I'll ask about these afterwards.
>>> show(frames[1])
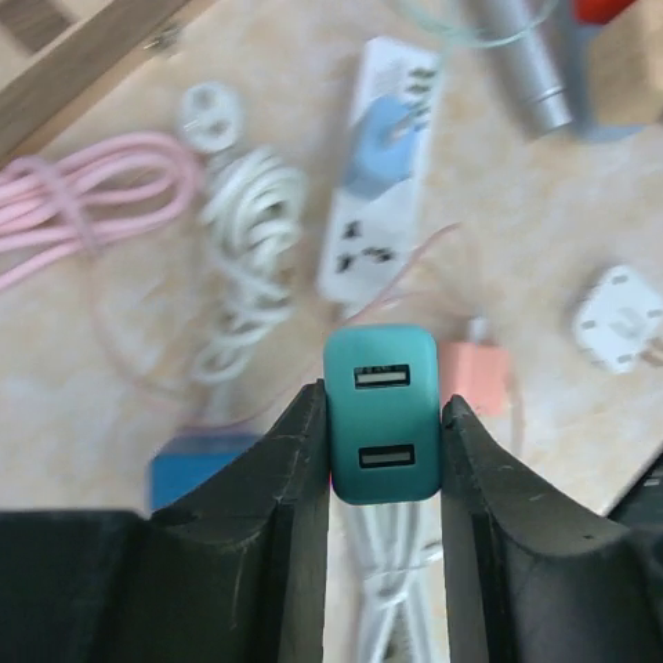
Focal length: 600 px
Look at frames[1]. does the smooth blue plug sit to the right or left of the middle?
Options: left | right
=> left
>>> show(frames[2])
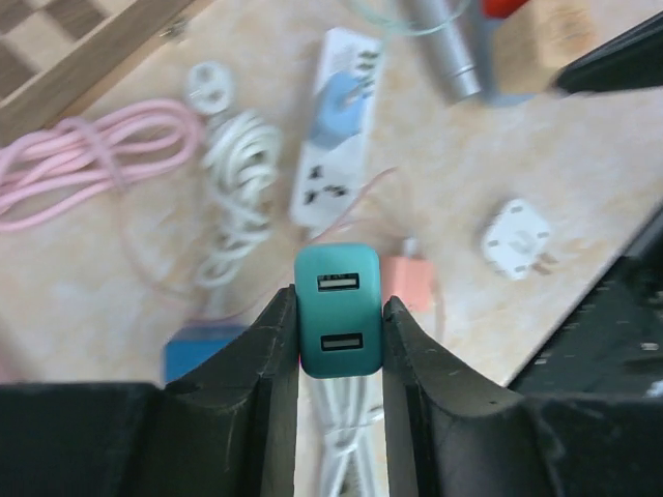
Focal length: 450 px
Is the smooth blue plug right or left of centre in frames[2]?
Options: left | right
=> left
